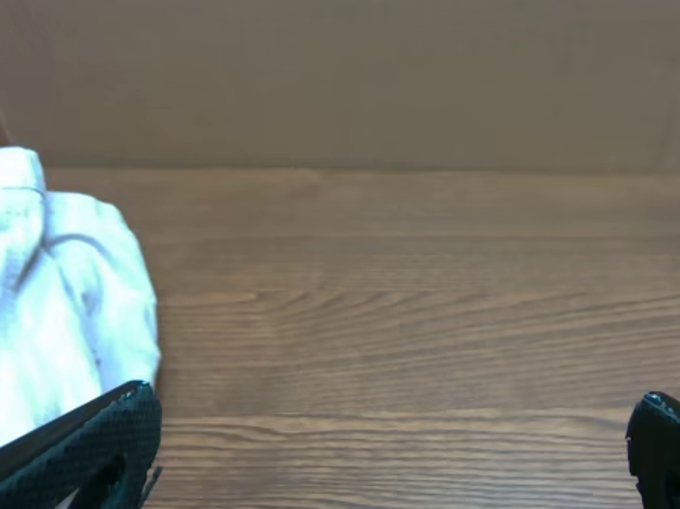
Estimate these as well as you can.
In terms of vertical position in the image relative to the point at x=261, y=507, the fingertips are further up.
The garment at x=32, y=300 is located 27.9 centimeters from the end effector's fingertips.
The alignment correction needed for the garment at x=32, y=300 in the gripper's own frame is 20.9 centimeters left and 8.5 centimeters down.
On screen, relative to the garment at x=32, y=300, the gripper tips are lower.
